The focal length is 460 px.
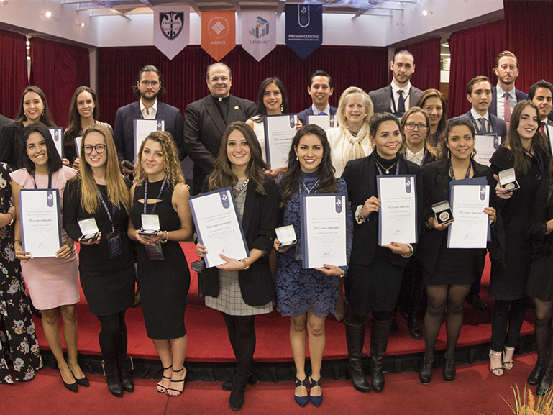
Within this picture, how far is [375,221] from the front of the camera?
8.37ft

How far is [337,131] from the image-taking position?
3092 millimetres

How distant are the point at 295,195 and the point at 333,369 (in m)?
1.28

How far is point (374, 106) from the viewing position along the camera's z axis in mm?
3968

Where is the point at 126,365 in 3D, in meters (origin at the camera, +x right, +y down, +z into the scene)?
(-0.94, 0.98, 2.88)

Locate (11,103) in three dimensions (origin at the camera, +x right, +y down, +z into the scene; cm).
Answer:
(-497, -195, 868)

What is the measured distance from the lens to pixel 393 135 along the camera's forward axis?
2.54 metres

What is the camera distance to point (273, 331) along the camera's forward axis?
10.9 feet

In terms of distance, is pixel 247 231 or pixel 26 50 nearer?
pixel 247 231

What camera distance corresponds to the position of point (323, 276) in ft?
8.35

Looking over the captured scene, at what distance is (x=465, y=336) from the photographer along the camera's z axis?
325 centimetres

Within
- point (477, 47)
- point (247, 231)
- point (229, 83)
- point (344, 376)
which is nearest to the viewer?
point (247, 231)

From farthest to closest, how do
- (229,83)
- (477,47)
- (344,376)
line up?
(477,47), (229,83), (344,376)

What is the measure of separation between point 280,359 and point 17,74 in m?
8.31

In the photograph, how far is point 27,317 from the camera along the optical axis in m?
2.90

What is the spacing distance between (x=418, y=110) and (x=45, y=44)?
8.67 meters

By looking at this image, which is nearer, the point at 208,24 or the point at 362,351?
the point at 362,351

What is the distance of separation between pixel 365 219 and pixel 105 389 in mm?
1931

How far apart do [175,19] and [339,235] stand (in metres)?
7.28

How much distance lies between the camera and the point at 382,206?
2.46 metres

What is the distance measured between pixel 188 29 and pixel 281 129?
20.5ft

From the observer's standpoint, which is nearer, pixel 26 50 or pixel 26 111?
pixel 26 111

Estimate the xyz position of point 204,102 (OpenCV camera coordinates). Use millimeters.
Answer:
(-572, -836, 3664)
